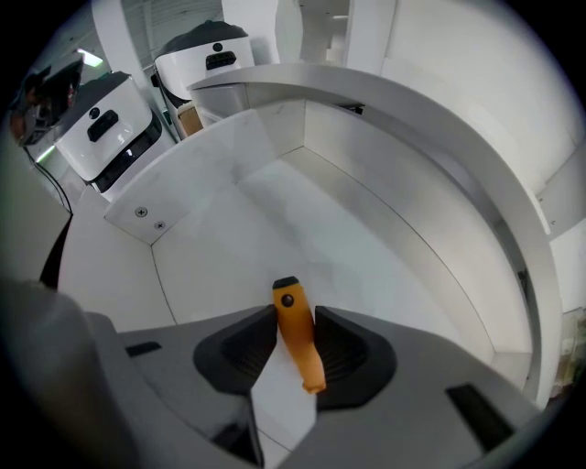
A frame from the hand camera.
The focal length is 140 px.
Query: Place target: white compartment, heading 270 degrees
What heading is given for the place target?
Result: The heading given is 270 degrees.
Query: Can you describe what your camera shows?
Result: A gripper with black fingertips holds a small orange object with a black end over an empty white tray-like compartment, with white and black devices in the background.
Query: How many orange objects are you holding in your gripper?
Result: You are holding one orange object.
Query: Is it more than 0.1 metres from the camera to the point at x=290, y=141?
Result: yes
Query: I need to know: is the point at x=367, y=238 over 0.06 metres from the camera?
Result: yes
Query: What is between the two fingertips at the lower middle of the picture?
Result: It is a small, elongated orange object with a black end and a dark round spot.
